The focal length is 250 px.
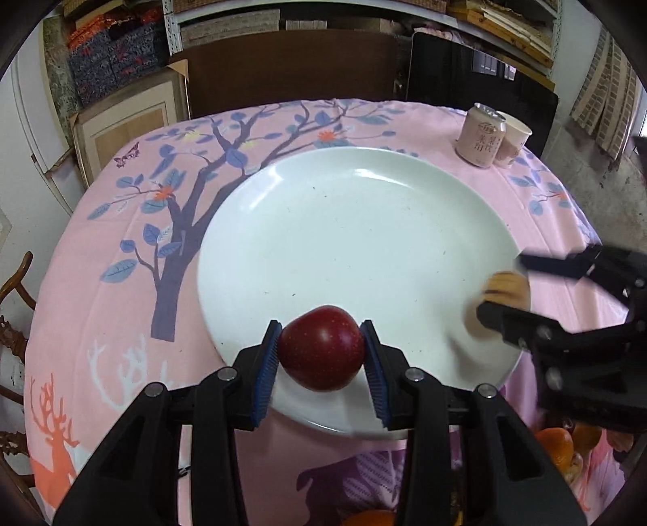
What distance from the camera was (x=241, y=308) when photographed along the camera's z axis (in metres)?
0.155

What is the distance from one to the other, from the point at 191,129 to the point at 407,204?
0.368 metres

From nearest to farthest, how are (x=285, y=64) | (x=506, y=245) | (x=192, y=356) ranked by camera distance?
(x=192, y=356) → (x=506, y=245) → (x=285, y=64)

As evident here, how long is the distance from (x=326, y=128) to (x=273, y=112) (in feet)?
0.355

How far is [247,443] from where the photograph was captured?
12.1cm

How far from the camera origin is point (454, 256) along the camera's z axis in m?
0.196

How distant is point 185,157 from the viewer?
0.284 m

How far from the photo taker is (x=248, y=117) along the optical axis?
0.344m

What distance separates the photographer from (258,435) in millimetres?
125

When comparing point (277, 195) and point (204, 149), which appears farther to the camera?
point (204, 149)

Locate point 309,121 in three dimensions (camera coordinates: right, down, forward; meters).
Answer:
(-0.017, -0.224, 0.335)

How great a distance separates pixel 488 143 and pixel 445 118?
0.608 feet

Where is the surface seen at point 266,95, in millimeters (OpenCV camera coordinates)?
(-208, -662, 777)

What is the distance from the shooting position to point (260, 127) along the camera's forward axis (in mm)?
327

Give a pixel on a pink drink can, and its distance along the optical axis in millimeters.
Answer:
(481, 135), 261 millimeters

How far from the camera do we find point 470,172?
29.0 centimetres

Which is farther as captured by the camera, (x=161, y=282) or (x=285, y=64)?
(x=285, y=64)

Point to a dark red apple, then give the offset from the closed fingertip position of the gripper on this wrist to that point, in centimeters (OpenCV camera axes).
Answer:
(321, 352), offset (0.1, -0.2, -3.8)

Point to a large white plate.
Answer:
[344, 242]

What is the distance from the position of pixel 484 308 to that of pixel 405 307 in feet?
0.189

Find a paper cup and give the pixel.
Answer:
(516, 135)

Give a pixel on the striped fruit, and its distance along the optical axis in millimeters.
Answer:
[507, 289], 134 millimeters
